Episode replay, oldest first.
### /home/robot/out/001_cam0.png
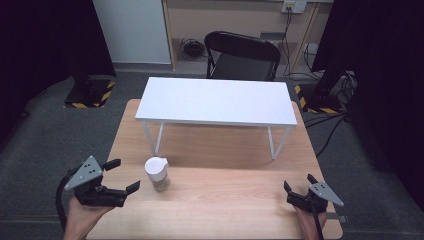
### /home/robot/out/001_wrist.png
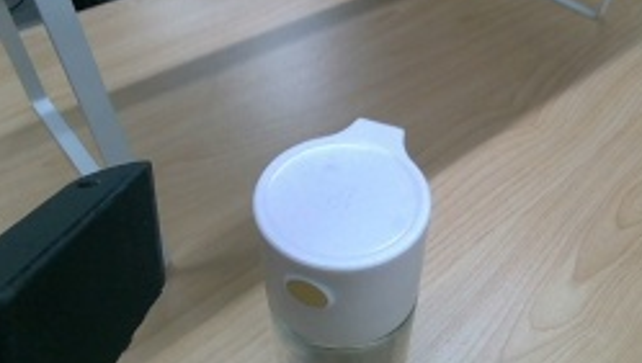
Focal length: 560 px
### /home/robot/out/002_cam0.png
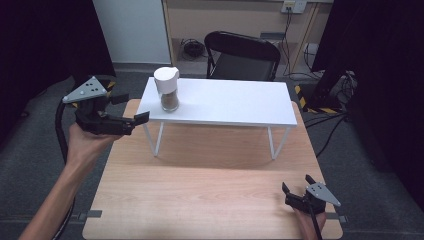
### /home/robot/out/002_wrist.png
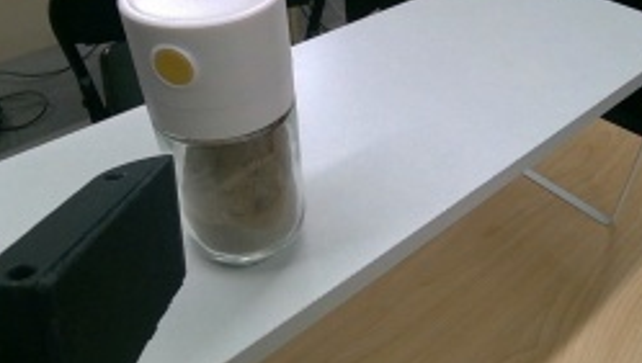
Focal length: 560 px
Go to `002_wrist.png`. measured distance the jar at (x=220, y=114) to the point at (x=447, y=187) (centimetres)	15.6
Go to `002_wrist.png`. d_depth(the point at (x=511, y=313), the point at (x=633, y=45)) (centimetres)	10.8
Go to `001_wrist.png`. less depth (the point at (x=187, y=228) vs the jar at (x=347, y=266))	jar at (x=347, y=266)
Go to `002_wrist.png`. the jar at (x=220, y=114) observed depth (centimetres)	21.2
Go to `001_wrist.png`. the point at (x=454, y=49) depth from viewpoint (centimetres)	56.1
